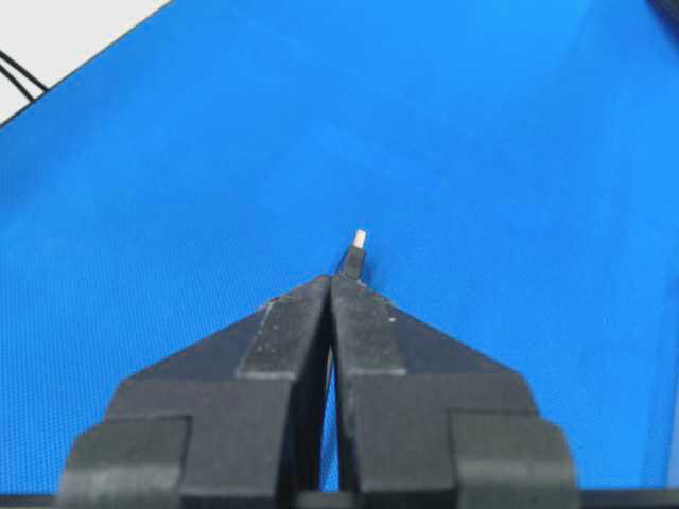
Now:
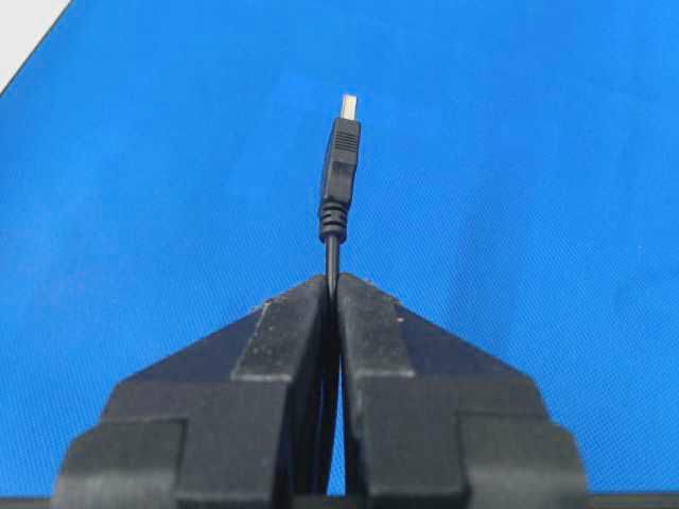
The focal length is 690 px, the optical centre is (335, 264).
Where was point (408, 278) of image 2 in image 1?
[402, 304]
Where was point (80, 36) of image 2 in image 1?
[143, 52]
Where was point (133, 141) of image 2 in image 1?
[176, 142]
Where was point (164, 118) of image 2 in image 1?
[207, 131]
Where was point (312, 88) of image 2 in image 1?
[338, 138]
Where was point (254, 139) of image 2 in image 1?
[282, 165]
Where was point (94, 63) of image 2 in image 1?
[153, 75]
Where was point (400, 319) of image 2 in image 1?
on the gripper
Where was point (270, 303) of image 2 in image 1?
on the gripper
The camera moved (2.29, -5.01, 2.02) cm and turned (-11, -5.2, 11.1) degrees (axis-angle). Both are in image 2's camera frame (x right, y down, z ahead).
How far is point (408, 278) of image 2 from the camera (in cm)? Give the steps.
Match in image 1: (402, 304)
Lens distortion: small
Corrected for the turn = (402, 304) rotated by (11, 5.2, -11.1) degrees = (460, 151)
Shift in y = 151 - 278 = -127 px
Pixels from centre = 151 - 264 = -113 px
Depth = (focal length * move down - pixels from centre * move ahead) / shift = (690 * (-5.01) - (-113) * 2.02) / (-127) = (-3456.9 - (-228.26)) / (-127) = -3228.64 / (-127) = 25.4 cm
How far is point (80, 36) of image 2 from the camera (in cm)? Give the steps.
Match in image 1: (143, 52)
Lens distortion: small
Corrected for the turn = (143, 52) rotated by (11, 5.2, -11.1) degrees = (145, -57)
Shift in y = -57 - 36 = -93 px
Pixels from centre = -57 - 264 = -321 px
Depth = (focal length * move down - pixels from centre * move ahead) / shift = (690 * (-5.01) - (-321) * 2.02) / (-93) = (-3456.9 - (-648.42)) / (-93) = -2808.48 / (-93) = 30.2 cm
